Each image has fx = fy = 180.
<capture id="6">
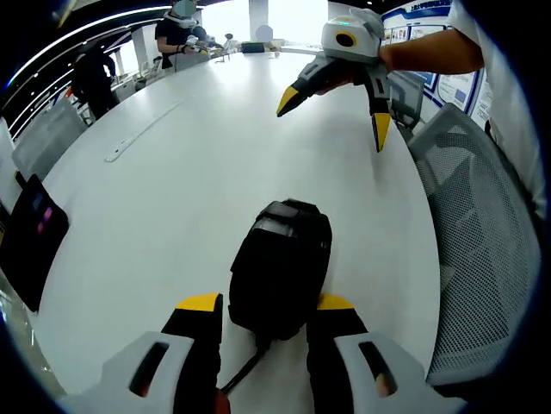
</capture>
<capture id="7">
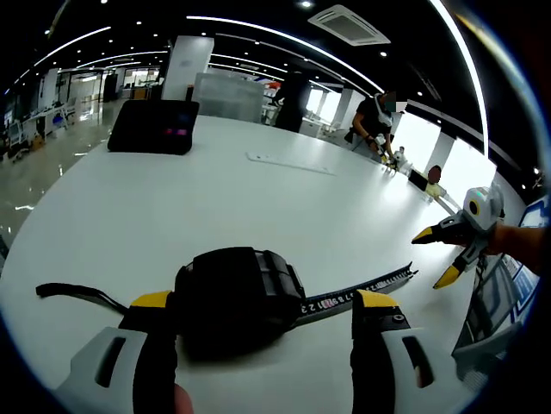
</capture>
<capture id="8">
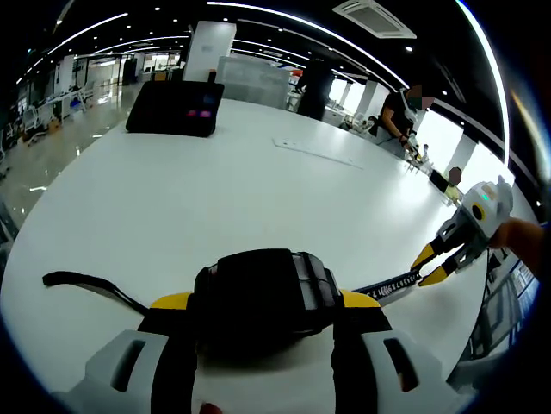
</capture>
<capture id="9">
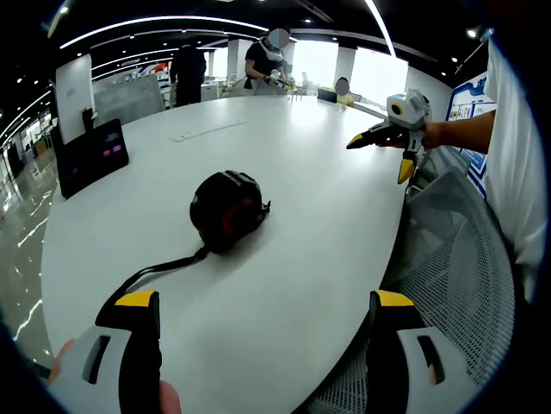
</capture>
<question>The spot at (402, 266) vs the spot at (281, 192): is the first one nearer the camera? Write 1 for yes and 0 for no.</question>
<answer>1</answer>
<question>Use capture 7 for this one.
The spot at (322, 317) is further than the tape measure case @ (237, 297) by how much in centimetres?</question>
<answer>How much farther the spot at (322, 317) is than the tape measure case @ (237, 297) from the camera: 8.2 centimeters.</answer>
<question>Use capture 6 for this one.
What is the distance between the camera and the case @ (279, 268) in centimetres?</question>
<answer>Judging by eye, the case @ (279, 268) is 7.3 centimeters from the camera.</answer>
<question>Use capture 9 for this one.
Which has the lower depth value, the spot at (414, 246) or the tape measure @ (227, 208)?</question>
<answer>Comparing the spot at (414, 246) with the tape measure @ (227, 208), the nearer to the camera is the tape measure @ (227, 208).</answer>
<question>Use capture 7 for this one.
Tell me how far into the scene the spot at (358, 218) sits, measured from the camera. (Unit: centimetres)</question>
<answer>The spot at (358, 218) is at a depth of 37.5 centimeters.</answer>
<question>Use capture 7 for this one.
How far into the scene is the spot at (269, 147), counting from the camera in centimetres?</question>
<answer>The spot at (269, 147) appears at a camera distance of 61.2 centimeters.</answer>
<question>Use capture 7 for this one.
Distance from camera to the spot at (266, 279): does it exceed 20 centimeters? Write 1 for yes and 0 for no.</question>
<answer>0</answer>
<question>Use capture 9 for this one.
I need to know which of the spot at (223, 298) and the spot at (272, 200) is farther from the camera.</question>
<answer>Looking at the spot at (223, 298) and the spot at (272, 200), the one further back is the spot at (272, 200).</answer>
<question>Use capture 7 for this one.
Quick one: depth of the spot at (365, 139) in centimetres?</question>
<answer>From the lens, the spot at (365, 139) is about 131.8 centimeters away.</answer>
